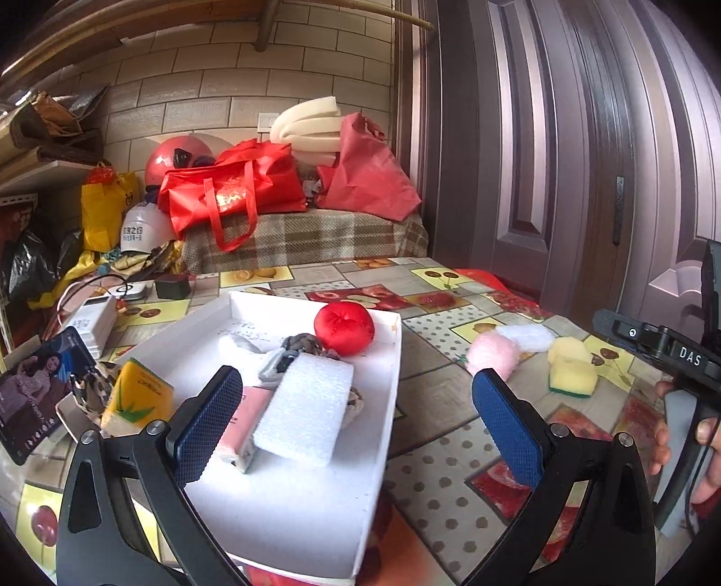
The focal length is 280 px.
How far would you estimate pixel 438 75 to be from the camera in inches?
27.53

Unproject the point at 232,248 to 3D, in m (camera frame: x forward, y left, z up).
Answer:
(0.655, 0.318, 0.119)

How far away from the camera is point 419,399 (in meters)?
0.25

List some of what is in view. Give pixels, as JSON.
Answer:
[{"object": "white tray", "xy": [392, 361]}]

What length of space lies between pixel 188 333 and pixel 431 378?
287mm

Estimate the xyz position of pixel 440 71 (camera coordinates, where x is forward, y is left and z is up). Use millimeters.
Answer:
(686, -286, 762)

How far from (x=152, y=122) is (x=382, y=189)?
0.92m

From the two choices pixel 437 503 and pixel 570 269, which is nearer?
pixel 437 503

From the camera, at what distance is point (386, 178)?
0.74 meters

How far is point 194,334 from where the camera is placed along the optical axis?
299 millimetres

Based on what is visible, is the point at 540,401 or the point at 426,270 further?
the point at 426,270

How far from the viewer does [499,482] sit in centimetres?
14.9

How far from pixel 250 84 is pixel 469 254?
3.504 feet

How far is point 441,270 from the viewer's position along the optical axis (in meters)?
0.66

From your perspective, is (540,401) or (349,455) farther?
(540,401)

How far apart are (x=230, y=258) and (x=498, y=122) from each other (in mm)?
949

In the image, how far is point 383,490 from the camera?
15.3cm

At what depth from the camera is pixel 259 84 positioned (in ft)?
2.61
